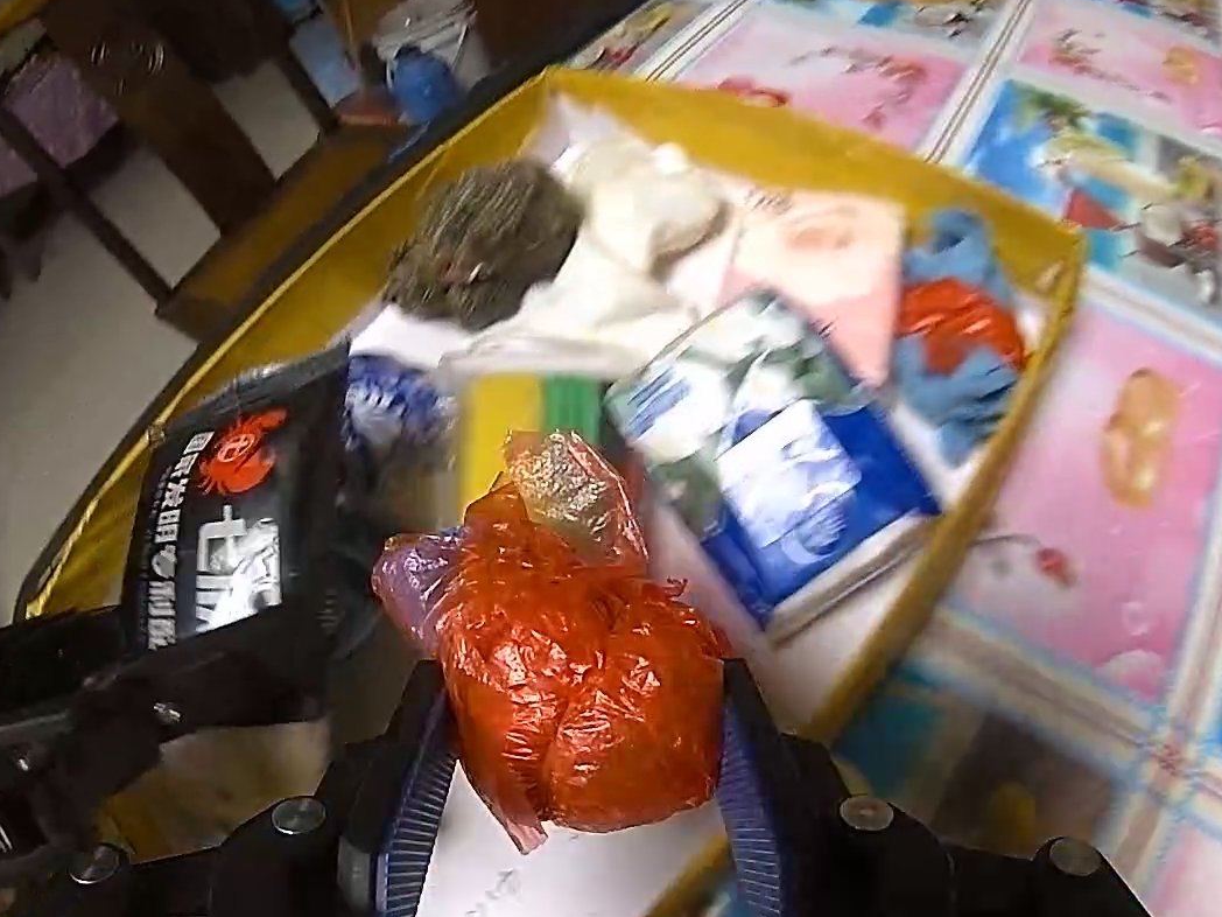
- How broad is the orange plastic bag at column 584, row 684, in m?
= 0.041
